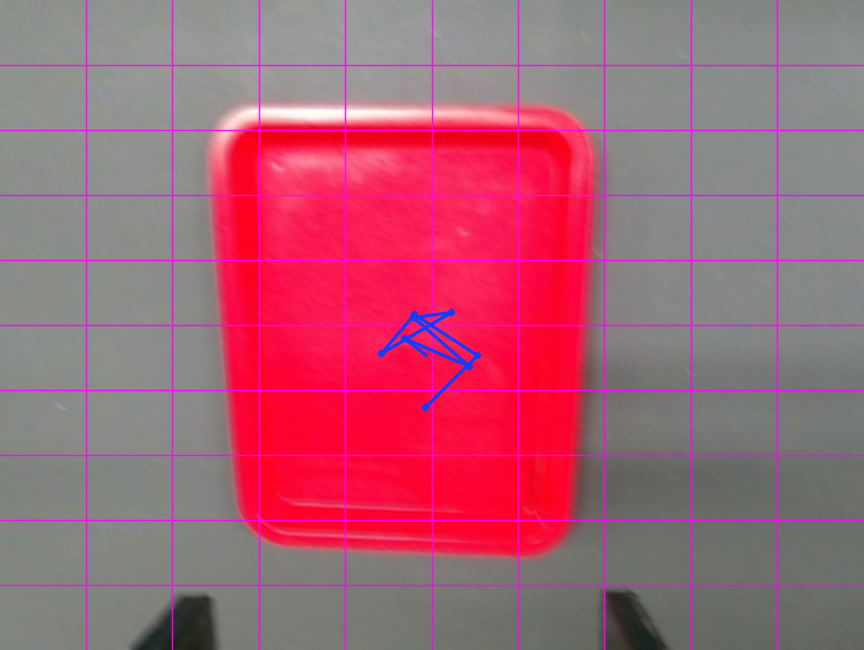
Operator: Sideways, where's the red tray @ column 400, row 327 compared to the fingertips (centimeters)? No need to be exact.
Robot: left by 3 cm
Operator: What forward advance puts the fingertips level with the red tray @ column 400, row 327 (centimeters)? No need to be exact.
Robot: 35 cm
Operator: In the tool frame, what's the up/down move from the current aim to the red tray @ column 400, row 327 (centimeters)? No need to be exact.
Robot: up by 8 cm
